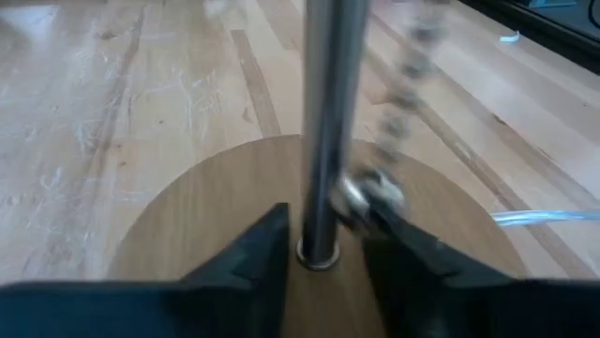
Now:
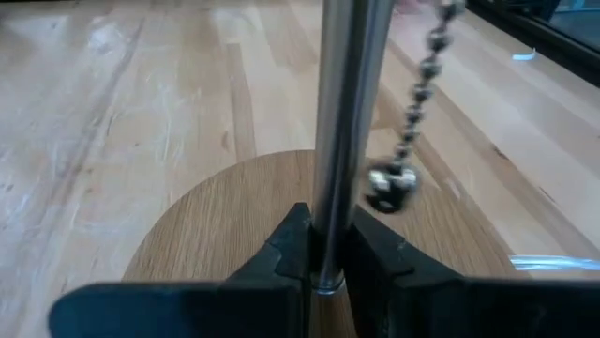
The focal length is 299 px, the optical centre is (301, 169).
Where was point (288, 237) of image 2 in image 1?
on the gripper
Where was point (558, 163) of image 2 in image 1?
[551, 128]
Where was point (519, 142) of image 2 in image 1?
[516, 111]
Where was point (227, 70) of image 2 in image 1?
[236, 54]
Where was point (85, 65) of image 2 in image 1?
[92, 51]
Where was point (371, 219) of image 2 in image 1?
on the gripper
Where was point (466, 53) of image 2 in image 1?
[458, 36]
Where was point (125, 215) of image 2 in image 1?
[162, 184]
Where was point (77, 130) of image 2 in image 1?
[97, 110]
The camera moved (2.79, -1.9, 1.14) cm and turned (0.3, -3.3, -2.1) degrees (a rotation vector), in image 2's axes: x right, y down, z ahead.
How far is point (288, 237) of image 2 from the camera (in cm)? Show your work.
In image 1: it moves with the camera, so can't triangulate
Depth by eye ≈ 7.5 cm
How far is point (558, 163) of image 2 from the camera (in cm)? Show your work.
In image 1: (551, 128)
Lens distortion: small
Without the rotation = (551, 128) rotated by (-0.3, 3.3, 2.1) degrees = (583, 137)
Disparity in y = 137 - 163 = -26 px
Pixels from centre = 137 - 169 = -32 px
Depth = (focal length * move down - pixels from centre * move ahead) / disparity = (299 * (-1.9) - (-32) * 1.14) / (-26) = (-568.1 - (-36.48)) / (-26) = -531.62 / (-26) = 20.4 cm
